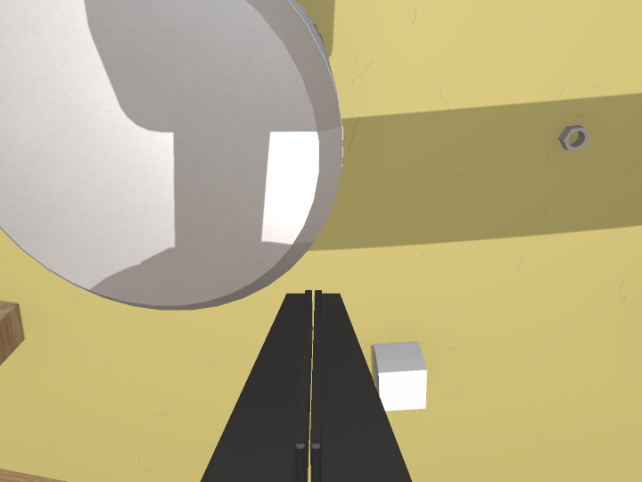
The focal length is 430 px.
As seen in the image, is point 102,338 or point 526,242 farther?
point 102,338

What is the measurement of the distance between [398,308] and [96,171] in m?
0.185

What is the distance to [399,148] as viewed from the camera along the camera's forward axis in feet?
0.631

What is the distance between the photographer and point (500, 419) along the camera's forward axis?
269 millimetres

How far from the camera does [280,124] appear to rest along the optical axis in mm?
67

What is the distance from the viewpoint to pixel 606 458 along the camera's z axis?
11.26 inches

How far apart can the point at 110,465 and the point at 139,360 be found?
98 millimetres

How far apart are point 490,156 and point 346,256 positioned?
0.081 meters

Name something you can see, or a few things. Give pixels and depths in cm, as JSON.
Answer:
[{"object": "nut", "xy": [579, 142], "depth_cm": 18.9}, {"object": "block", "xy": [400, 375], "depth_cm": 22.3}, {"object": "can", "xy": [166, 144], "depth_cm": 6.9}]

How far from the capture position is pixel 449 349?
244 mm

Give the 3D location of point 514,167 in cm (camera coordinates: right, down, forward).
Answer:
(8.8, -3.3, 19.7)

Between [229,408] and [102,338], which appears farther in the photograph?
[229,408]

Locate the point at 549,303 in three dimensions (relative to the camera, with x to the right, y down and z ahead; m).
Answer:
(0.122, 0.033, 0.230)

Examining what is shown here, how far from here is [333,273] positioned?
221 millimetres

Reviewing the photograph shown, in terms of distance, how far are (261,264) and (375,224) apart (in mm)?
136

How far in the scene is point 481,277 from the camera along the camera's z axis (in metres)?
0.223

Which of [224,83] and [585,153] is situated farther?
[585,153]

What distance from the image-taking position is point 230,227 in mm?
75
